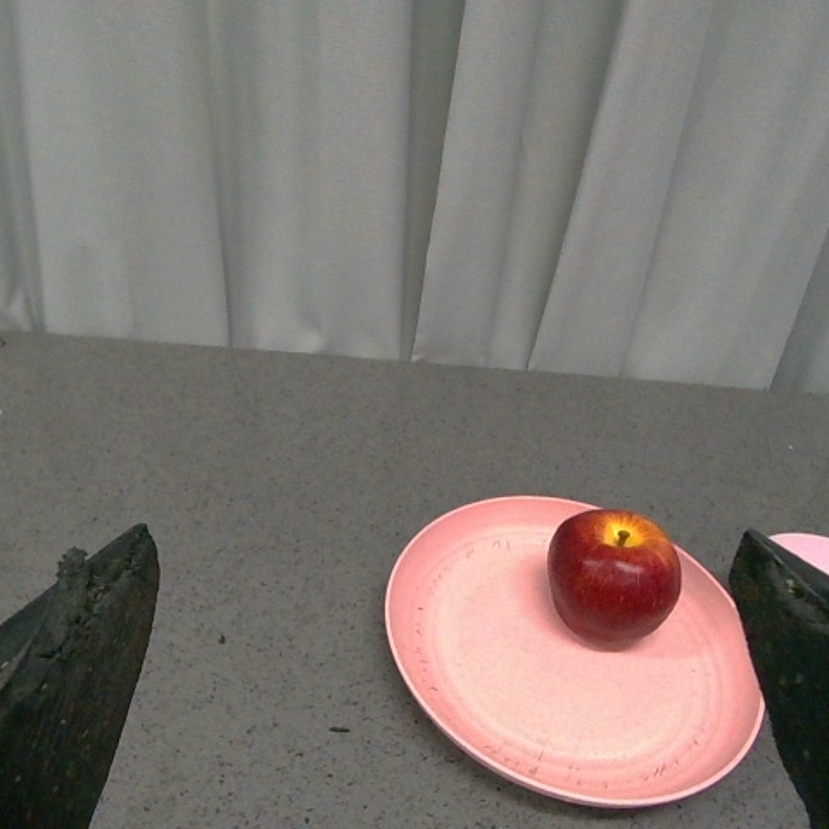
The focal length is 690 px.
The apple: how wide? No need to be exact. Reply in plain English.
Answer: From the image, the width of the apple is estimated at 0.08 m.
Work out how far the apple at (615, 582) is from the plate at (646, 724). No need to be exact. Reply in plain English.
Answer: The distance from the apple at (615, 582) to the plate at (646, 724) is 0.08 m.
